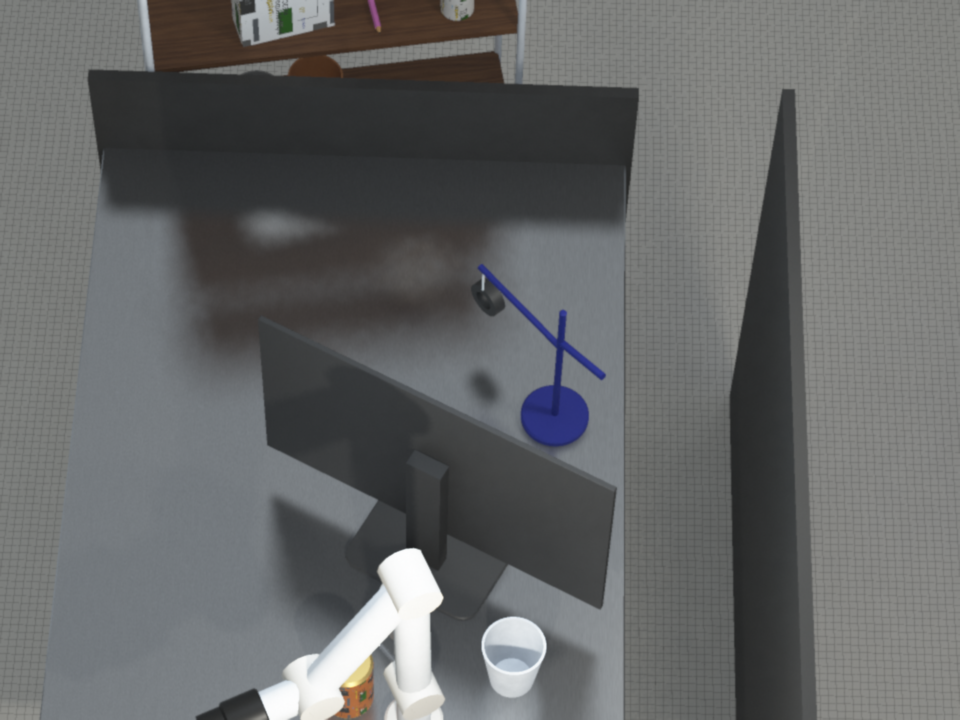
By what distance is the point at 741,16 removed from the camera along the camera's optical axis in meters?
6.055

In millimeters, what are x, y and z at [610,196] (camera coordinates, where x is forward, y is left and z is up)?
(4927, -208, 261)

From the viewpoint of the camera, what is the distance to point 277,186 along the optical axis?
4923mm

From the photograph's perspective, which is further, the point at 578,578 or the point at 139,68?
the point at 139,68

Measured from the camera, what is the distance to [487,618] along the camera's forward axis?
452.1 centimetres

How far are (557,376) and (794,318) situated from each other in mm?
362

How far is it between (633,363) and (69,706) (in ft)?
5.099

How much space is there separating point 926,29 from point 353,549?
2045mm

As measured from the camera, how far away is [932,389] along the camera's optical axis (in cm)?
560.7

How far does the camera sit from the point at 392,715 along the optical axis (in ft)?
14.424

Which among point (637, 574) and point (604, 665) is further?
point (637, 574)

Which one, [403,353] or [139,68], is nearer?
[403,353]

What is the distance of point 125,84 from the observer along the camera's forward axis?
189.44 inches

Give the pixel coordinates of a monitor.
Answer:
(435, 478)

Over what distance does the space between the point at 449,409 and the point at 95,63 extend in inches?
78.27

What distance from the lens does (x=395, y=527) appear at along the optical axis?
4587 millimetres

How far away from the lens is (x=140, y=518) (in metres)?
4.598

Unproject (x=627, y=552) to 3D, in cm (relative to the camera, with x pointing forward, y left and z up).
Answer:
(541.5, -25.9, -33.8)

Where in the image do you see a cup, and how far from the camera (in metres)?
[513,655], 4.477 metres
